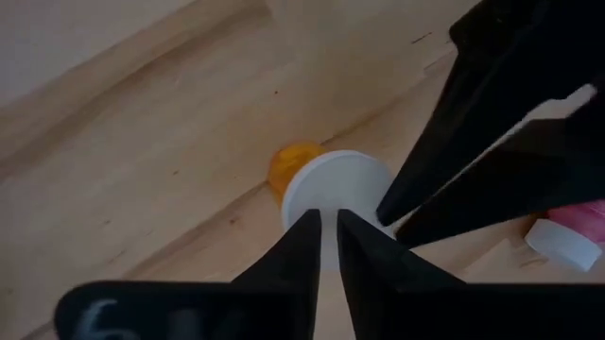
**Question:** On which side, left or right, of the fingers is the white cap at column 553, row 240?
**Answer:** Right

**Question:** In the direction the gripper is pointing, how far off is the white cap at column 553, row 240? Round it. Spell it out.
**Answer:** Eight centimetres

